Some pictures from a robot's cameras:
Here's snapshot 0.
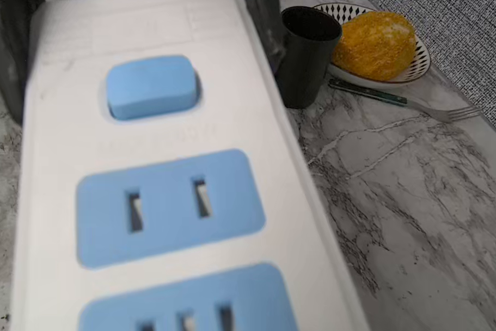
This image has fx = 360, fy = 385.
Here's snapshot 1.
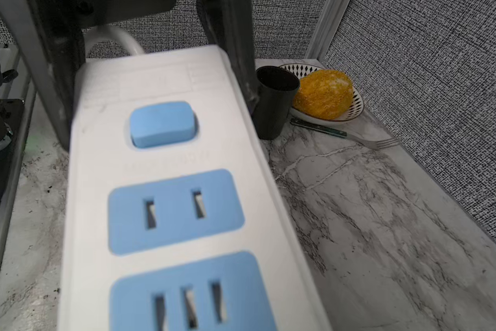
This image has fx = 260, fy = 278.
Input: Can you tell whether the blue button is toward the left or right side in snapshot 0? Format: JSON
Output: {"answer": "left"}
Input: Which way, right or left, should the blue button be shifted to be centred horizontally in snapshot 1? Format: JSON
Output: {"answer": "right"}
